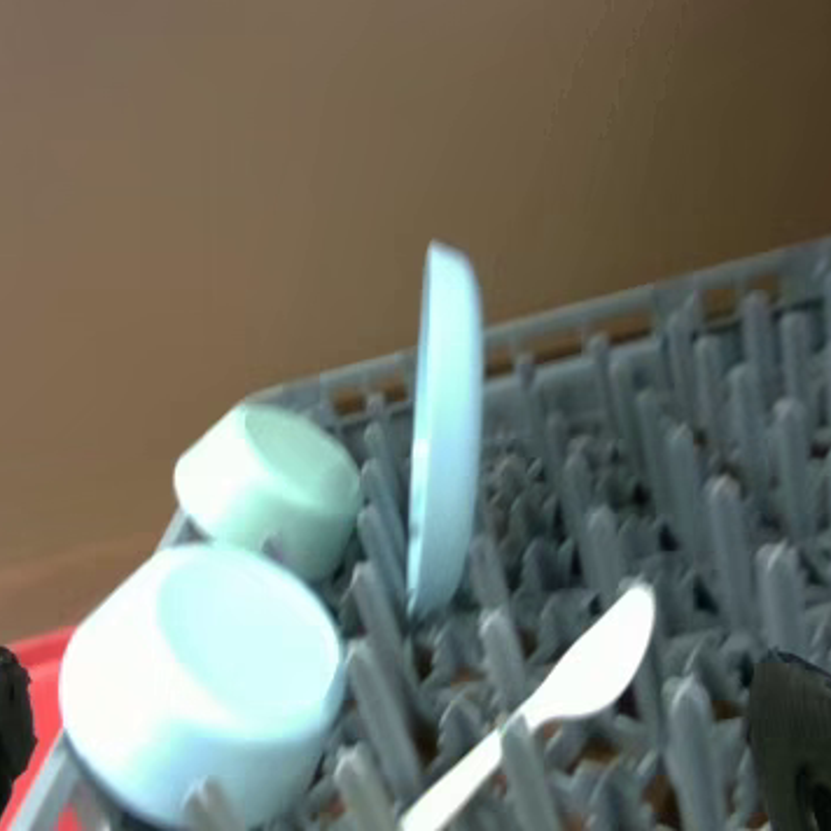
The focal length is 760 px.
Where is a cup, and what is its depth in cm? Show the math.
Position in the image: (199, 682)
Edges: (75, 634), (323, 738)
Span in pixels = √((323 − 75)² + (738 − 634)²) = 269 px
Physical span ≈ 10.5 cm
Distance from the camera = focal length × physical span ÷ span in pixels = 760 × 10.5 ÷ 269 = 29.7 cm
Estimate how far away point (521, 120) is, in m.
0.55
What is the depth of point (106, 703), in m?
0.27
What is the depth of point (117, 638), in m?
0.28
